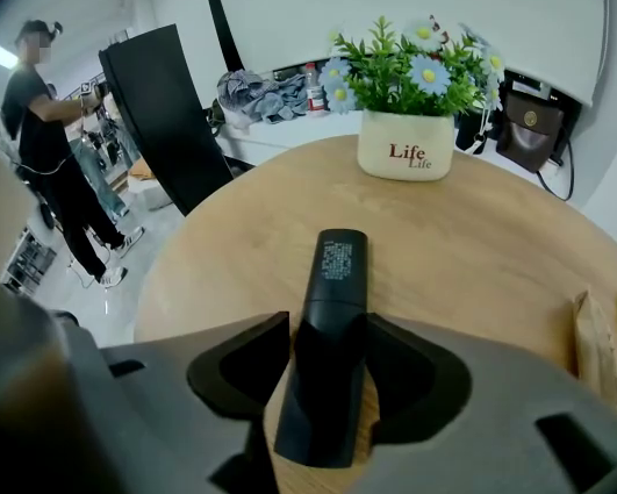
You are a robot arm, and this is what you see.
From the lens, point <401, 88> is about 0.10 meters away.
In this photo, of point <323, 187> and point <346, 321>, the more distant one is point <323, 187>.
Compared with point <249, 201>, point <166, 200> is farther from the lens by 0.98 meters.
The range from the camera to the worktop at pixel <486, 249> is 0.11 meters.
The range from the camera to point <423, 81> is 0.08 meters.
